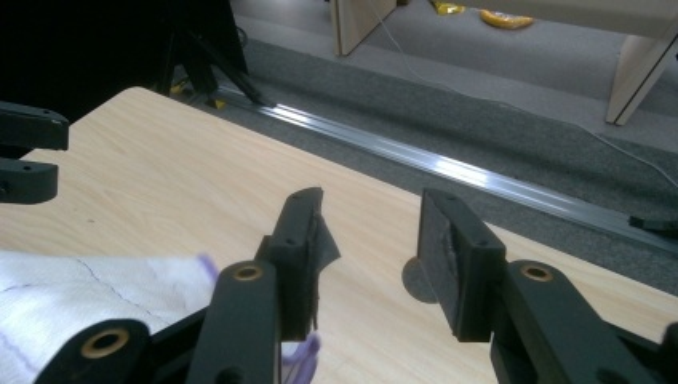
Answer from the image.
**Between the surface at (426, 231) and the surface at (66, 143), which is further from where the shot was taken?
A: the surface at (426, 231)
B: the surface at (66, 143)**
B

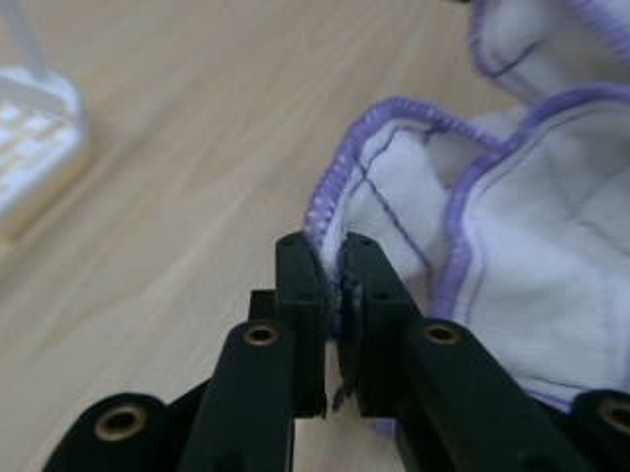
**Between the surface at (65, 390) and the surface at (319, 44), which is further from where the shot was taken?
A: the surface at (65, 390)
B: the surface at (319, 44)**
B

